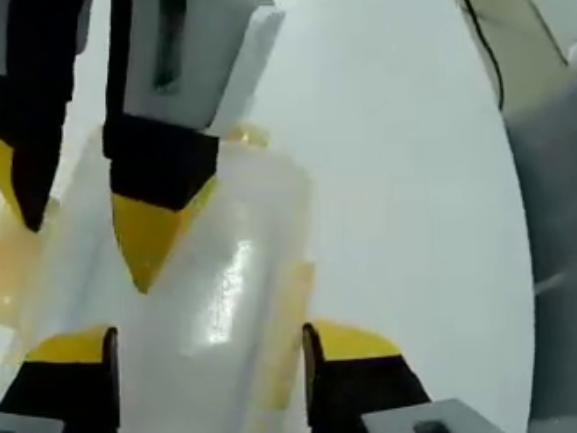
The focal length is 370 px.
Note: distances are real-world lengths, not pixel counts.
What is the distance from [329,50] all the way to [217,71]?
27.1cm

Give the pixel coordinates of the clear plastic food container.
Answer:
(231,277)

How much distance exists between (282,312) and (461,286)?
130 mm

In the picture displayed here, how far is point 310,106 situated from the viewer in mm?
278

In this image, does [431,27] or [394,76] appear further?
[431,27]

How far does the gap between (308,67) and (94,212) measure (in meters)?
0.20

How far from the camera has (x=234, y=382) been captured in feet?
0.65

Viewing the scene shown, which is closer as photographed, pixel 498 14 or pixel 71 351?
pixel 71 351

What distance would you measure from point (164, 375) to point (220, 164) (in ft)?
0.46

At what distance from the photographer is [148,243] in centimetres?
9.8

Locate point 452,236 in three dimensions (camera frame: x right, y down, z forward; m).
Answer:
(0.122, 0.018, 0.258)

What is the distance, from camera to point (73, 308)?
0.19 metres

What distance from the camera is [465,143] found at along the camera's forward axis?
0.29 m

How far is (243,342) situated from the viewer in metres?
0.21

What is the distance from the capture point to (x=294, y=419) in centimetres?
19.6

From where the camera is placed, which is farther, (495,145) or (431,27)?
(431,27)

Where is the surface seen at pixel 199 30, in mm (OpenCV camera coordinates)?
(-16, -36, 64)

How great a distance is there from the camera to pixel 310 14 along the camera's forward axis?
32.4 cm
